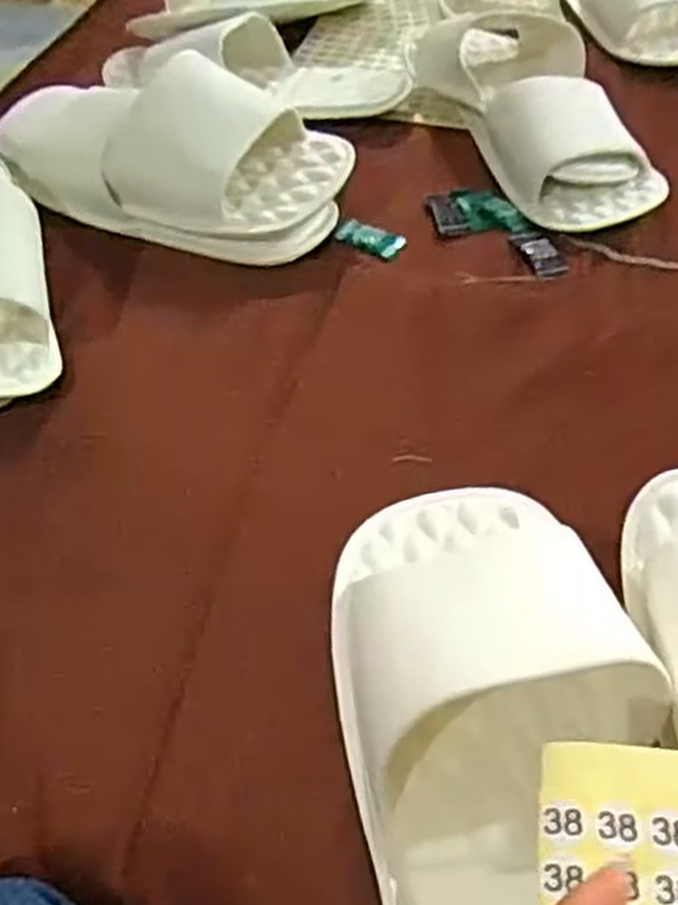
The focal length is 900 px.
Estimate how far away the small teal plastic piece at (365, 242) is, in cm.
57.7
